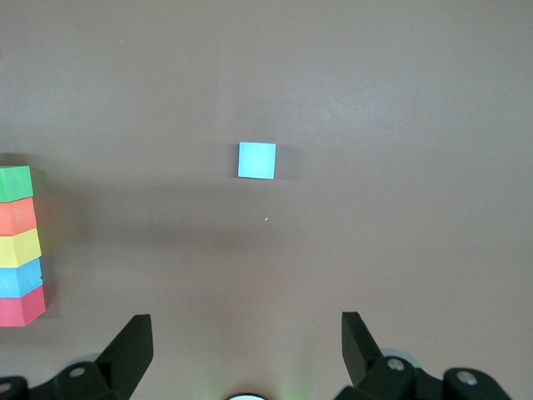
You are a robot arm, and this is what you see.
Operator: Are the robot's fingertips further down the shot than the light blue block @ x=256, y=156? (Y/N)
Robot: Y
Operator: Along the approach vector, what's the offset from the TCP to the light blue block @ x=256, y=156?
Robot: 15.4 in
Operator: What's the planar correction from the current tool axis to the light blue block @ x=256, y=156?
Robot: left by 0.2 in and up by 3.6 in
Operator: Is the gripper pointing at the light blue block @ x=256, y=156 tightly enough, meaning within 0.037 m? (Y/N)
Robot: N
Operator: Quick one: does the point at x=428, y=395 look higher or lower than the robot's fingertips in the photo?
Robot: lower
